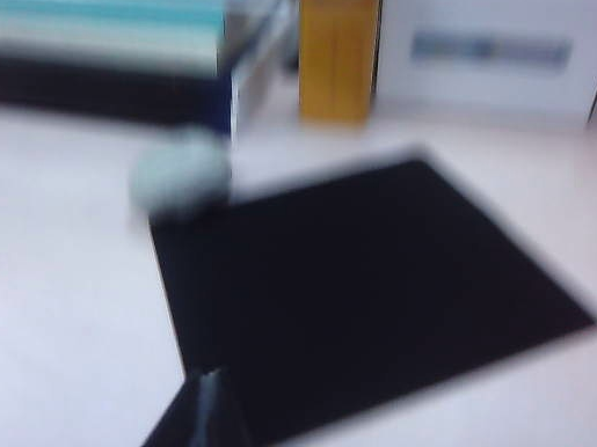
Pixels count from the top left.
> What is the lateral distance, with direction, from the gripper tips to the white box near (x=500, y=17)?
Right by 19.1 cm.
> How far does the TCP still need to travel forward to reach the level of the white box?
35.2 cm.
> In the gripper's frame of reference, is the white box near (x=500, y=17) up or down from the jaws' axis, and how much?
Down by 3.4 cm.
